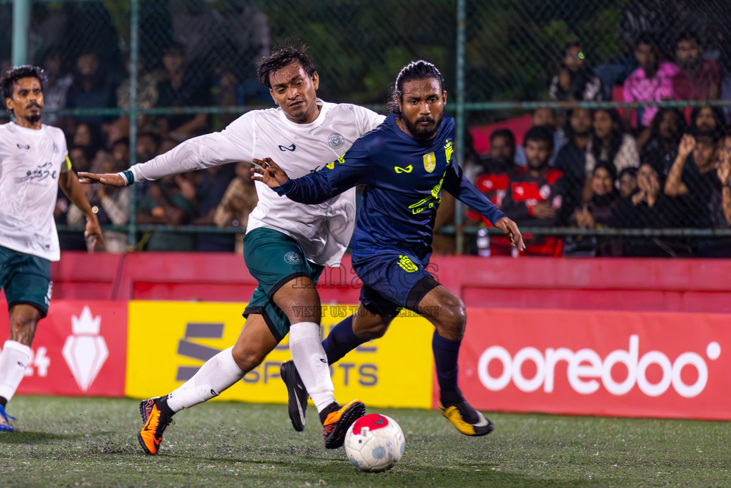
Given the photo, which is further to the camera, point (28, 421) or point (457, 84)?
point (457, 84)

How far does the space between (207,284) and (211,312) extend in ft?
2.45

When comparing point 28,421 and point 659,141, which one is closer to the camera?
point 28,421

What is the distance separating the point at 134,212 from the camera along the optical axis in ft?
47.2

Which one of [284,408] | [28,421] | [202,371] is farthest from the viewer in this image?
[284,408]

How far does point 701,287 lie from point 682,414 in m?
1.17

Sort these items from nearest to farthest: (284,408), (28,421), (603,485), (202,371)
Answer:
1. (603,485)
2. (202,371)
3. (28,421)
4. (284,408)

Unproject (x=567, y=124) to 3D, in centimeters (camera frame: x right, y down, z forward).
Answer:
(162, -96, 1329)

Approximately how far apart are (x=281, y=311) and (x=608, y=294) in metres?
5.16

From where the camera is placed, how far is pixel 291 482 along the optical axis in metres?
6.73

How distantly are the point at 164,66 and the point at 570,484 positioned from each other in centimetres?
908

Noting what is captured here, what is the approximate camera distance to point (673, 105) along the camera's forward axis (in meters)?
12.4

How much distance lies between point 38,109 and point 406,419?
331cm

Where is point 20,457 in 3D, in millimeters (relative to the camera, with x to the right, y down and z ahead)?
(-1652, 1020, 7941)

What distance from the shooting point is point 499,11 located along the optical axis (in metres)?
13.7

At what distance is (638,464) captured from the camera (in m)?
7.99

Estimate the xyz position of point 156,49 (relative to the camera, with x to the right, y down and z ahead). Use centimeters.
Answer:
(-189, -176, 1501)

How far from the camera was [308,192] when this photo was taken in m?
7.62

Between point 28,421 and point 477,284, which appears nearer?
point 28,421

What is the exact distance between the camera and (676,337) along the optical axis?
1187cm

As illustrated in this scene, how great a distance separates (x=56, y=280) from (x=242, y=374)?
6498 mm

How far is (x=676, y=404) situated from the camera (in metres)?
11.7

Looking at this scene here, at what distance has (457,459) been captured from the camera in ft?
27.1
